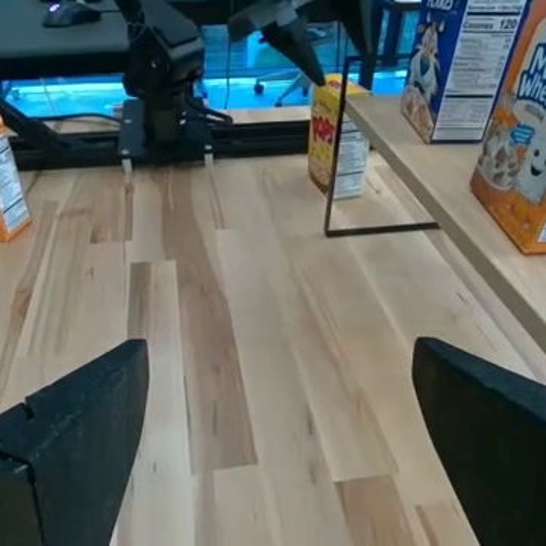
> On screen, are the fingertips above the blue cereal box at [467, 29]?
no
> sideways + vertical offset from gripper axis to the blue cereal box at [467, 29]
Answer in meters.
right by 0.131 and up by 0.091
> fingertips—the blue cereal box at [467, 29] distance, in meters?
0.290
